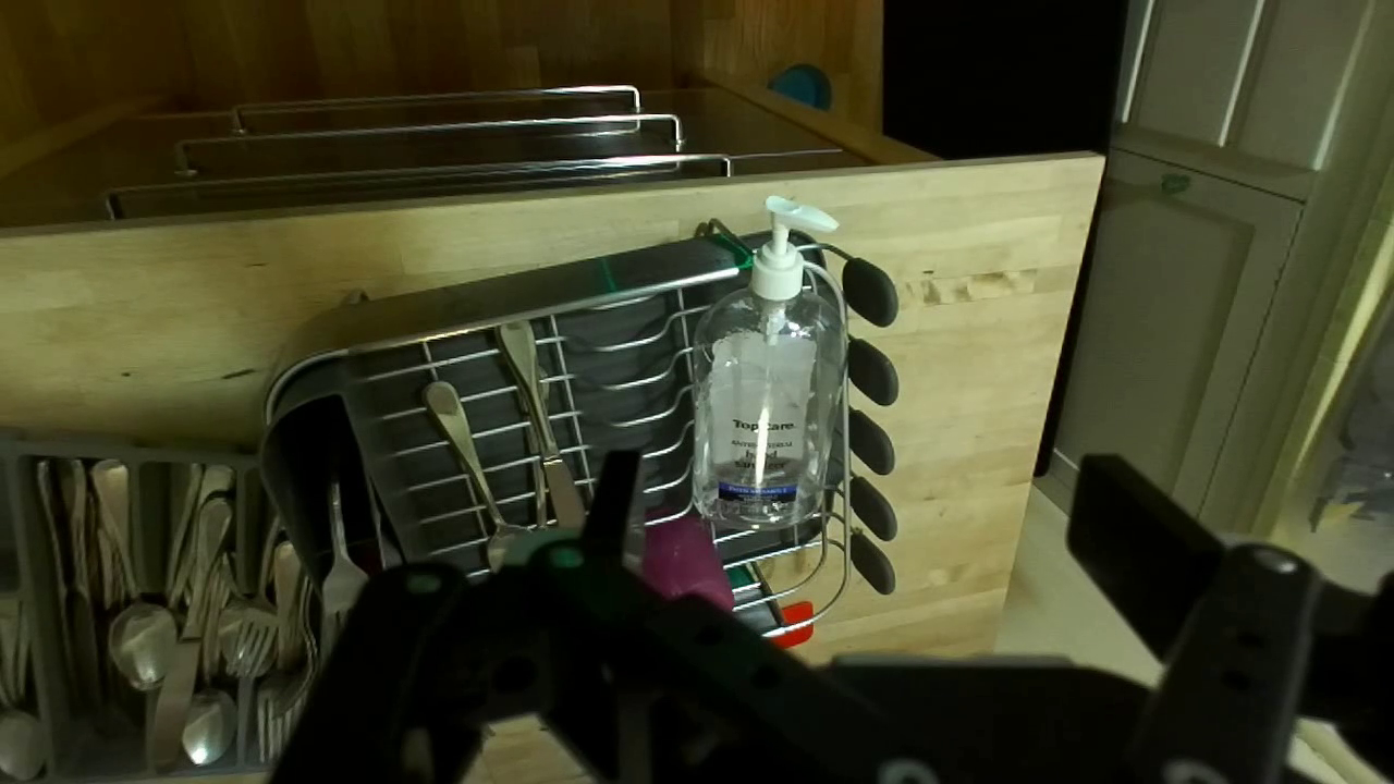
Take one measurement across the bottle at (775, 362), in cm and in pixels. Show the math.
True size ≈ 9.7 cm
Endpoints: (694, 362), (844, 362)
Size in pixels = 844 - 694 = 150 px
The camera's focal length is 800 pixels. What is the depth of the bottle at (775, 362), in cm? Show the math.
Depth = focal length · true size / size in pixels = 800 · 9.7 / 150 = 51.7 cm
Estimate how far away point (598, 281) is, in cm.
48.5
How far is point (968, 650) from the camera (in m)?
0.91
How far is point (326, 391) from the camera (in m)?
0.41
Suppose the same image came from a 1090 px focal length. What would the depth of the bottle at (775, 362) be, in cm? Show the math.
Depth = focal length · true size / size in pixels = 1090 · 9.7 / 150 = 70.5 cm
